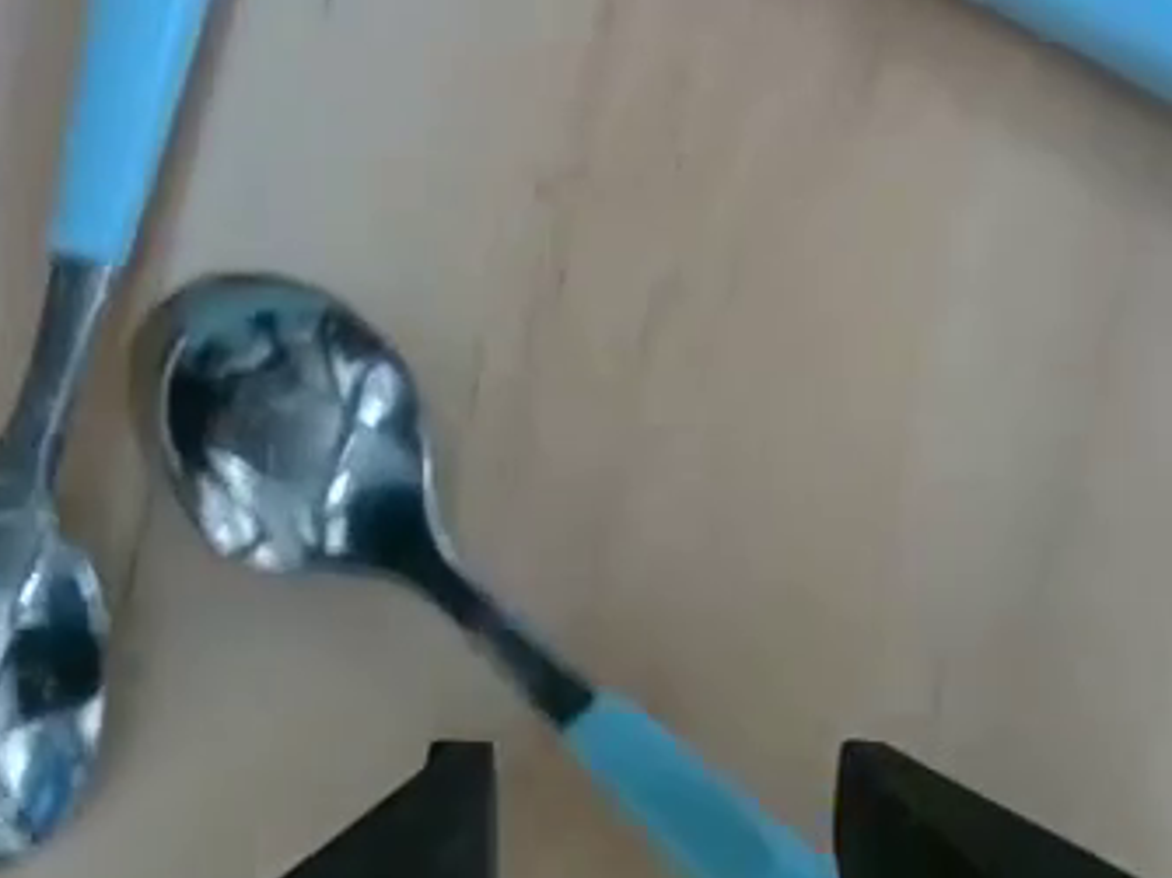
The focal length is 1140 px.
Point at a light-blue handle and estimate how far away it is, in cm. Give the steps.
Position in the image: (82, 236)
Opposite edges: (72, 112), (169, 128)
Apparent size = √((169 − 72)² + (128 − 112)²) = 98 px
Real size ≈ 1.1 cm
Depth = focal length × real size ÷ apparent size = 1140 × 1.1 ÷ 98 = 12.8 cm
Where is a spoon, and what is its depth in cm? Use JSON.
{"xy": [278, 390], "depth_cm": 12.4}
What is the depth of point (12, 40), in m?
0.14
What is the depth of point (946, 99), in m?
0.13
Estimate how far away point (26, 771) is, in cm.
12.5
